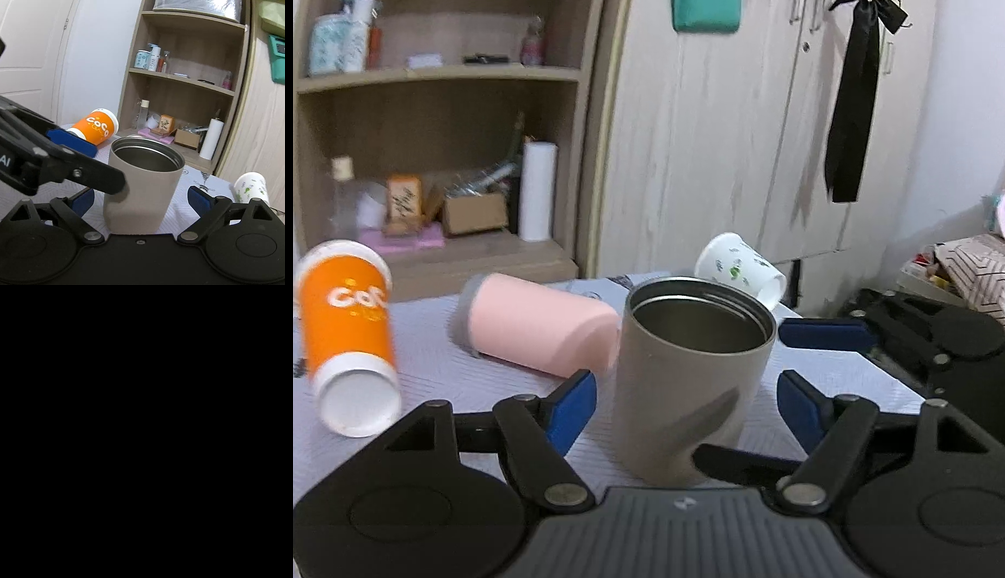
Input: please estimate depth for the spot at pixel (640, 82)
(in millimetres)
Output: About 579 millimetres from the camera.
Input: Let me know the depth of the grey steel cup near (689, 381). (in millimetres)
Output: Depth: 175 millimetres.
Input: When you look at this picture and think about how far things are from the camera, which would you say is nearer, the wooden shelf near (433, 164) or the orange cup near (348, 333)?
Output: Going with the orange cup.
